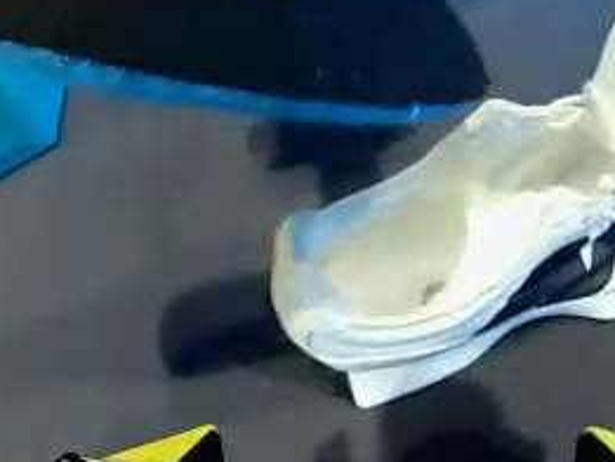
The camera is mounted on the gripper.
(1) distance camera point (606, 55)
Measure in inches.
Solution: Approximately 7.0 inches.
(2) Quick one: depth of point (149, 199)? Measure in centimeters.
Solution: That's 38.2 centimeters.
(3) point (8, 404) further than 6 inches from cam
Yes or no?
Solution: yes
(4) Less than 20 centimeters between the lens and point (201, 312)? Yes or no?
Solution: no
